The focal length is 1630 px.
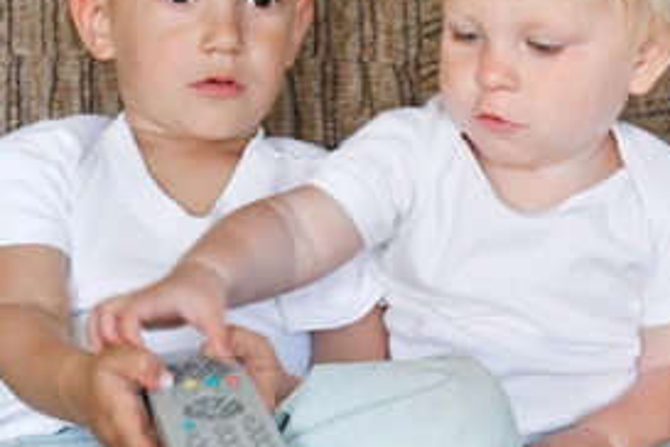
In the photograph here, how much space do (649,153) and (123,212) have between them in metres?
0.47

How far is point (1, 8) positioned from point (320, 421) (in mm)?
614

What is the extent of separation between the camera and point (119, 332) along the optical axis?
44.9 inches

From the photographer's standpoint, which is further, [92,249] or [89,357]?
[92,249]

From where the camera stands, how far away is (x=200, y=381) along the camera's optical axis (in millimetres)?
1118

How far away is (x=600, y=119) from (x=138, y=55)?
15.8 inches

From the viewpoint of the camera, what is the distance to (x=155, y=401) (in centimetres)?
109

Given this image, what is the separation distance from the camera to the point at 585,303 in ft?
4.69

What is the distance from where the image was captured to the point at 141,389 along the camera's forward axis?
3.67ft

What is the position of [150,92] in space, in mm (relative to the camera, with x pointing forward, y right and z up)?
(1439, -161, 115)

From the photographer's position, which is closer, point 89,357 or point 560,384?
point 89,357

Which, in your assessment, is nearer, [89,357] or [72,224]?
[89,357]

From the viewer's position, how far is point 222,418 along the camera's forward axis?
1.08m

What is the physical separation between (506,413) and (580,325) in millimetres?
254

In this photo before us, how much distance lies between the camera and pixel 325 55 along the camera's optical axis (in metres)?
1.59

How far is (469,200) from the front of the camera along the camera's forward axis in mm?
1444

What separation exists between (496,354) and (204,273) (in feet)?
1.00

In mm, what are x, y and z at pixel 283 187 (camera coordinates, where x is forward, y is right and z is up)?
(1476, -46, 32)

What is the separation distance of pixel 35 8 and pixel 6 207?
25cm

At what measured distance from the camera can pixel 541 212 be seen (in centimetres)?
144

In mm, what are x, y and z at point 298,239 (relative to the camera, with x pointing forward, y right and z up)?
(1372, -31, -13)
